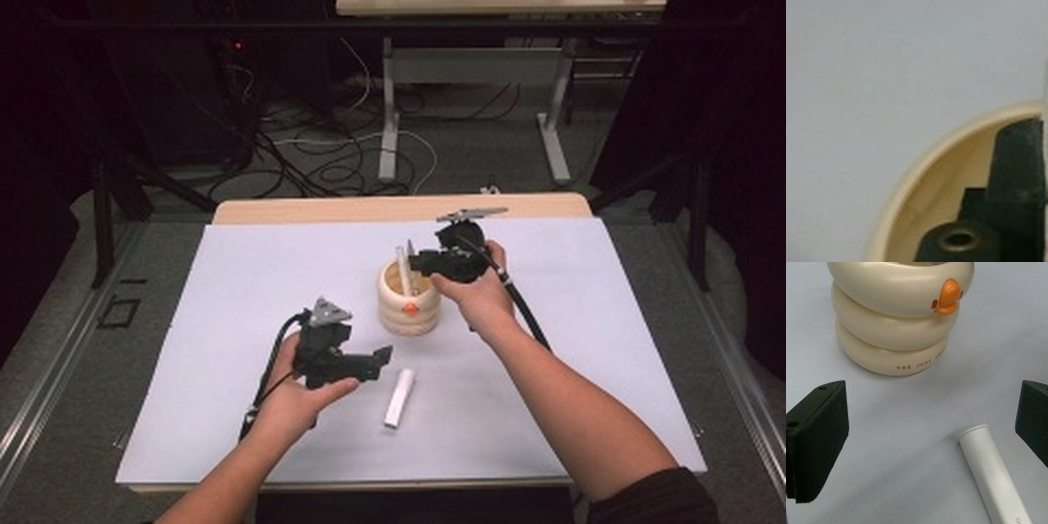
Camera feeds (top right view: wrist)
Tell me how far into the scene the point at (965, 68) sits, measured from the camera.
30.6 cm.
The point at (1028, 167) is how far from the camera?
8.5 cm.
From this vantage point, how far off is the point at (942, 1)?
35.2 cm.
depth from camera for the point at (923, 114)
29.8 cm.
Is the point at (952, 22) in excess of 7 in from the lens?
Yes.
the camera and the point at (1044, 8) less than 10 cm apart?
No.
